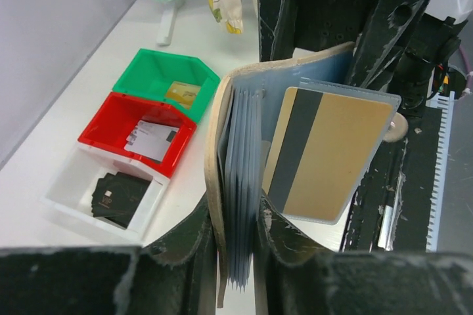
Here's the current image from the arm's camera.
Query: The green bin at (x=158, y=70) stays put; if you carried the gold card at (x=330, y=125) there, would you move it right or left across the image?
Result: left
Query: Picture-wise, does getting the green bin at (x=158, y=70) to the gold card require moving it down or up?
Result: down
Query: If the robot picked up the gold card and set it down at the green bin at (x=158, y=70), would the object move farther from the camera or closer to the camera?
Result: farther
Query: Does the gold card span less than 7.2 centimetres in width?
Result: yes
